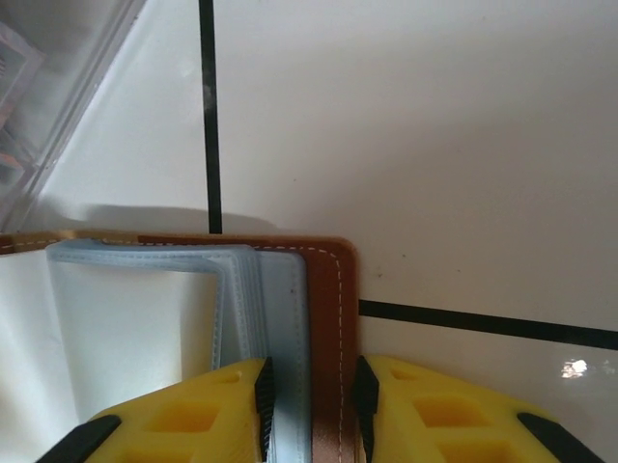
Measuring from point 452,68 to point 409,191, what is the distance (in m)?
0.03

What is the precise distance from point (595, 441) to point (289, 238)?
3.08 inches

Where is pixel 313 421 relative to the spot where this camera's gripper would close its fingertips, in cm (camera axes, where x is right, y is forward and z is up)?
(-0.1, 0.5, -1.3)

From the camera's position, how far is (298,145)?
87 millimetres

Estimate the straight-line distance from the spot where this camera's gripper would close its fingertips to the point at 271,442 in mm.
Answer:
25

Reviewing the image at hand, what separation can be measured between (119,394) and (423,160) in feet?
0.36

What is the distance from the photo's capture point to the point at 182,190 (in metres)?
0.10

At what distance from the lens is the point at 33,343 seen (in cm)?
12.2

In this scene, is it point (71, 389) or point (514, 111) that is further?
point (71, 389)

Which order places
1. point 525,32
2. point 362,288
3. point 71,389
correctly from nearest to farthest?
point 525,32 → point 362,288 → point 71,389

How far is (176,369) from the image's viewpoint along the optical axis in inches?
4.20

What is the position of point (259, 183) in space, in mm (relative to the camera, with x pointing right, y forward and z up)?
(-12, 92, 13)

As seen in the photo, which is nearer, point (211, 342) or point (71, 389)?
point (211, 342)

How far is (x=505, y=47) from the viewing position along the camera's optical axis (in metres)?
0.07

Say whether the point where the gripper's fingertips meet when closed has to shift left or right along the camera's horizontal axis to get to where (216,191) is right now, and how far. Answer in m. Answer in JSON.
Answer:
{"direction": "left", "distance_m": 0.025}

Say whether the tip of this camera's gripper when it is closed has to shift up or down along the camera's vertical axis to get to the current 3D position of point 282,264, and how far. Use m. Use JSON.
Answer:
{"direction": "up", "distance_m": 0.028}

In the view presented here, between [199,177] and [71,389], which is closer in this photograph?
[199,177]

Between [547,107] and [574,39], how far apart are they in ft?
0.04

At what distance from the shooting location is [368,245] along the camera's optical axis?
87mm

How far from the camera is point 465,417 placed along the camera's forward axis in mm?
70

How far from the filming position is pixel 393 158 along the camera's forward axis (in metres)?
0.08

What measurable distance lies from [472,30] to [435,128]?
0.02 m

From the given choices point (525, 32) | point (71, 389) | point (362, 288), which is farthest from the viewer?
point (71, 389)

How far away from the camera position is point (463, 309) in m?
0.08

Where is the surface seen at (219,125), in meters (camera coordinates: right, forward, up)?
(-0.022, 0.093, 0.027)

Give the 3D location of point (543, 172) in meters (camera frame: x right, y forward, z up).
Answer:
(0.045, 0.072, 0.012)

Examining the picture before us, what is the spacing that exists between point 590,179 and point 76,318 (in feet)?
0.45
